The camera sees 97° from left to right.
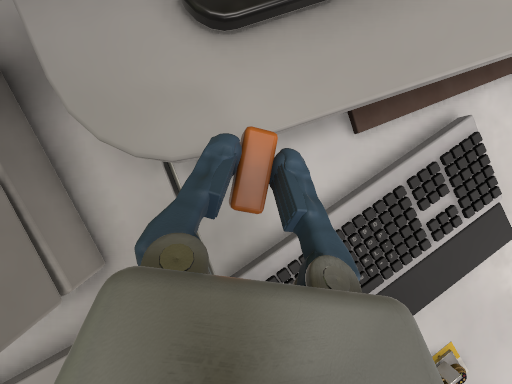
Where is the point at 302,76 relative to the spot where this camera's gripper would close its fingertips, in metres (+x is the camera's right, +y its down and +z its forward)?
(0.036, -0.070, 0.050)

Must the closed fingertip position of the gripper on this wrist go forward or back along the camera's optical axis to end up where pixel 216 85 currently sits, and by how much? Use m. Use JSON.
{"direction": "forward", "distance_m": 0.041}

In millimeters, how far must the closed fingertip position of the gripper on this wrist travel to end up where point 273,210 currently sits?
216

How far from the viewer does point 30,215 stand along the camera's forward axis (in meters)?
0.222

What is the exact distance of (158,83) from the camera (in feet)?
0.516

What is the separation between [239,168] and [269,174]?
0.052 feet

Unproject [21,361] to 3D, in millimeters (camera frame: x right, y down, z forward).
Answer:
(-311, 225, 299)

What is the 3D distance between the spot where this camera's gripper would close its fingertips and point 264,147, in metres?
0.010

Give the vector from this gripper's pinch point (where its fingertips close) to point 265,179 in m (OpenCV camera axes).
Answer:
(0.005, 0.011, -0.006)

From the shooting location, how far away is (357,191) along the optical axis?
33.2 cm

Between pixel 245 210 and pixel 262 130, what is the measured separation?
0.042 meters

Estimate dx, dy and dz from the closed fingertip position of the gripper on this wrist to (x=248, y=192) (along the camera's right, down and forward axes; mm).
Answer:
(-3, 18, -8)

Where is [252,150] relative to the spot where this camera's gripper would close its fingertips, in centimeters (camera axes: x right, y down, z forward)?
(-0.1, -0.3, -0.8)

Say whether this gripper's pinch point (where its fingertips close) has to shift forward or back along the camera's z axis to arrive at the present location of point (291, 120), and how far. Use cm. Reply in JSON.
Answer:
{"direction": "forward", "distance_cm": 5.2}

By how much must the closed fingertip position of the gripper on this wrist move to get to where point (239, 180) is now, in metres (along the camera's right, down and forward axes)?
(-0.008, 0.012, -0.008)

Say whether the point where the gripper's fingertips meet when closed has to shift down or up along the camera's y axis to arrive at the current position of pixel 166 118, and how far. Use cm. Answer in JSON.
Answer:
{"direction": "up", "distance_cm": 3.4}

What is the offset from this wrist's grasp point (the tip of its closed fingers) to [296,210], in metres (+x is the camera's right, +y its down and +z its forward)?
(0.017, 0.025, -0.029)

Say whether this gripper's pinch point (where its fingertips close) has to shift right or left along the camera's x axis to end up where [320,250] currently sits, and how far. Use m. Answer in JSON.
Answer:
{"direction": "right", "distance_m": 0.024}

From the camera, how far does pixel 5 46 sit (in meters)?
0.269

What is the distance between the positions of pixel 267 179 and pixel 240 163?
0.016 metres
